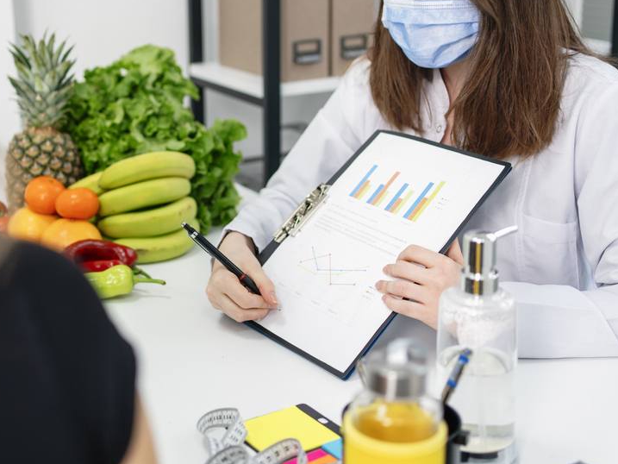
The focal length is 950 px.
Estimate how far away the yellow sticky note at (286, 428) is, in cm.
100.2
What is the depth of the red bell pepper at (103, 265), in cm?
145.3
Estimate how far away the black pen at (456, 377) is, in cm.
80.7
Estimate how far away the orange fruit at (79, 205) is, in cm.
156.4
